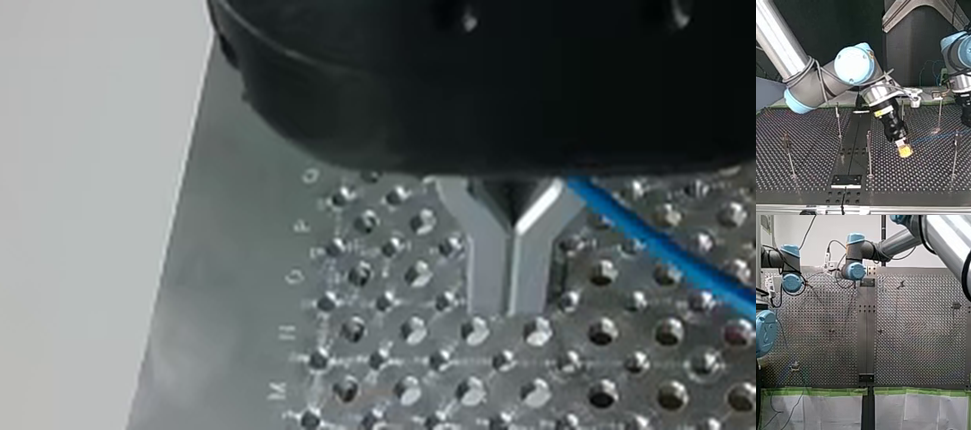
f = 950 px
**Of point (412, 205) and point (678, 415), which has the smaller depth?
(A) point (678, 415)
(B) point (412, 205)**
A

**Range to point (20, 152)?
(A) 0.39 m
(B) 0.63 m**
A

**In three-dimensional space, how far apart are point (26, 296) and point (57, 215)?
(A) 0.03 m
(B) 0.07 m**
A

